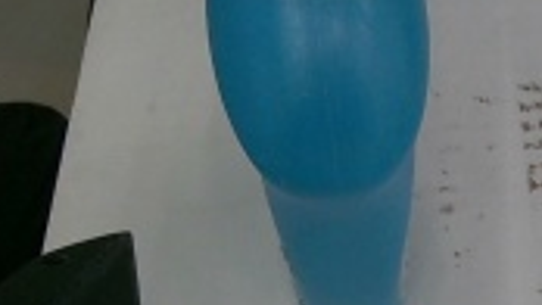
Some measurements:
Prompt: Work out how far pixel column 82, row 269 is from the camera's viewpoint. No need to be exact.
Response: 9 cm or so.

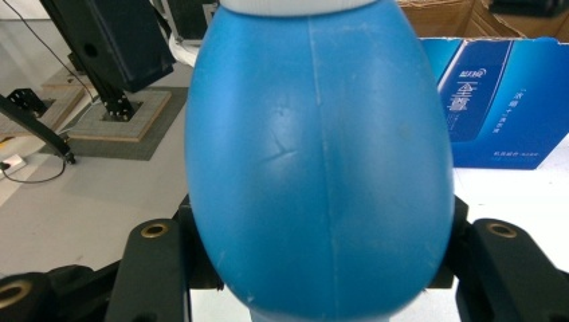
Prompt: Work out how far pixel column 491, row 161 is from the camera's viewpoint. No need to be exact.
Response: 34 cm or so.

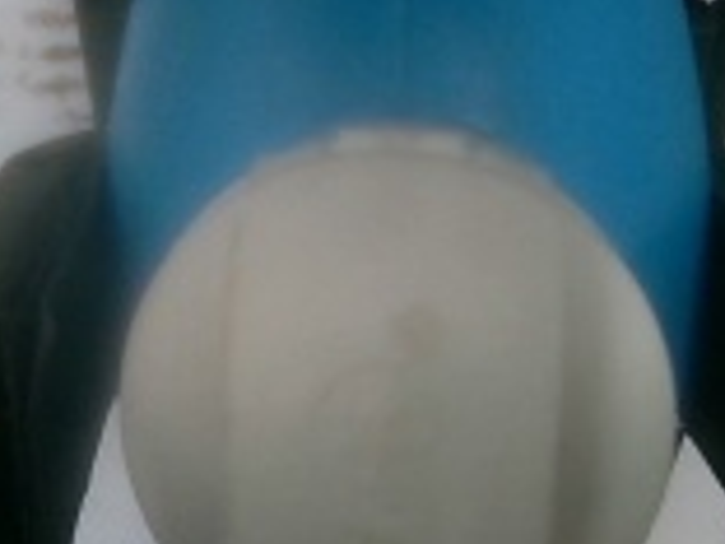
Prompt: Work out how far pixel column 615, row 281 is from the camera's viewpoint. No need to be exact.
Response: 7 cm or so.

